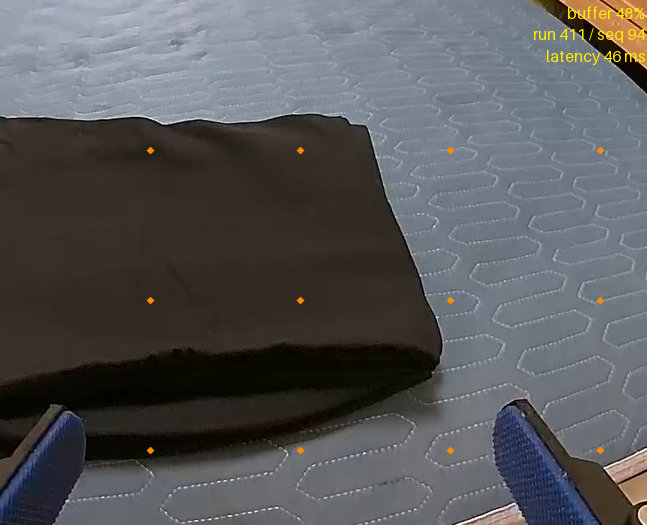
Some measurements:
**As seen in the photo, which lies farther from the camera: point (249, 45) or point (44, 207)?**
point (249, 45)

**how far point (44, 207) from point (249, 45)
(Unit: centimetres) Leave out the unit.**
30.3

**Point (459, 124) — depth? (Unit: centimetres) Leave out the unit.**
42.2

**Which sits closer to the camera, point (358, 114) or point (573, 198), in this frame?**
point (573, 198)

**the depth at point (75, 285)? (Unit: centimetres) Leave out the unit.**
27.0

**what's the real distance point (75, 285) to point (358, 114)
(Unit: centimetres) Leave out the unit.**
26.8

